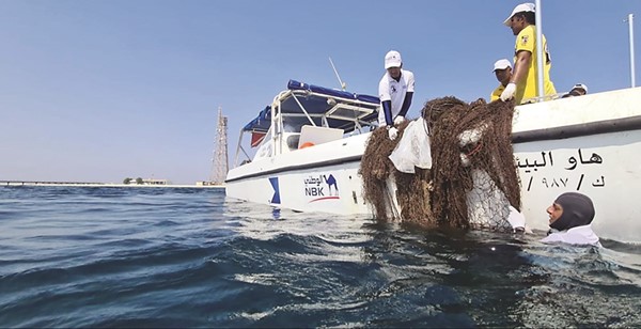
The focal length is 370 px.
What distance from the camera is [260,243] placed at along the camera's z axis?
3189 mm

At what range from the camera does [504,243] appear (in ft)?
9.43

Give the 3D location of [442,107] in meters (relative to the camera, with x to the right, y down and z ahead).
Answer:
(1.27, -0.59, 3.81)

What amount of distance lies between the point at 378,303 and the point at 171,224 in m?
3.89

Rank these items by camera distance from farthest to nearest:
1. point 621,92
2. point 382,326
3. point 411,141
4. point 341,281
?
point 411,141, point 621,92, point 341,281, point 382,326

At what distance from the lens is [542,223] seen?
123 inches

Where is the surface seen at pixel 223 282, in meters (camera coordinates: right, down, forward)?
(-0.54, 0.66, 2.06)

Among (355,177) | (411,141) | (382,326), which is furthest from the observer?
(355,177)

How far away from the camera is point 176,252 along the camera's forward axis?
287cm

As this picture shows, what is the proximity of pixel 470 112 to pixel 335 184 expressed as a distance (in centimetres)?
229

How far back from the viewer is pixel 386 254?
2676 mm

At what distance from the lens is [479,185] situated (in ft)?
11.2

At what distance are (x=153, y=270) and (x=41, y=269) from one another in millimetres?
725

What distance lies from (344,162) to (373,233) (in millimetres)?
1606

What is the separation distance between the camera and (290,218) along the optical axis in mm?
5121

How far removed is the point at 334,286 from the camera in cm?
198

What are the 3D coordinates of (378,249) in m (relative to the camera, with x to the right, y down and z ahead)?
(0.46, 0.66, 2.86)

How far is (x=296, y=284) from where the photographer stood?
2.01m

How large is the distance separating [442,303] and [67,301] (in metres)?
1.82

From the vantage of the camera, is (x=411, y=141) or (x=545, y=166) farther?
(x=411, y=141)

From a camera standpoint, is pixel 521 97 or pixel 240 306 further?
pixel 521 97

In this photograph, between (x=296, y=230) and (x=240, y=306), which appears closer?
(x=240, y=306)

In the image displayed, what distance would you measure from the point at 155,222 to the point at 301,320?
4303 mm
